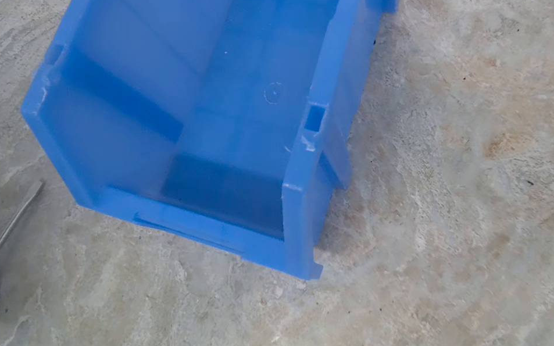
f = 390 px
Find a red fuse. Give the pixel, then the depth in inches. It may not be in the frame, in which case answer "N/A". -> N/A
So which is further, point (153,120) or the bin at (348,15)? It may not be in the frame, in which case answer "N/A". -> point (153,120)
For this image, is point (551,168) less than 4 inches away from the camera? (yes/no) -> No.
